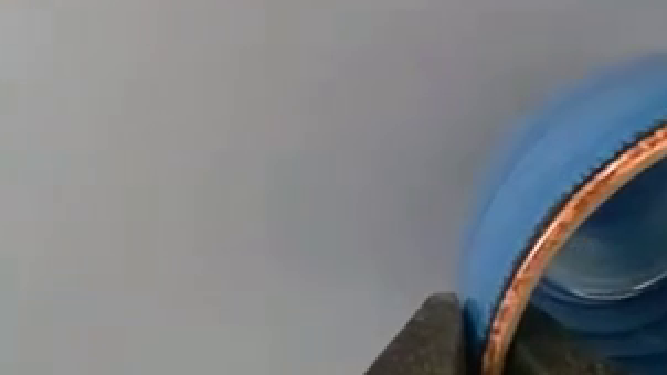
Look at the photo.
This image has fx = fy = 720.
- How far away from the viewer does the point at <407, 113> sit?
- around 0.207 metres
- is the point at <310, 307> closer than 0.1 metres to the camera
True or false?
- false
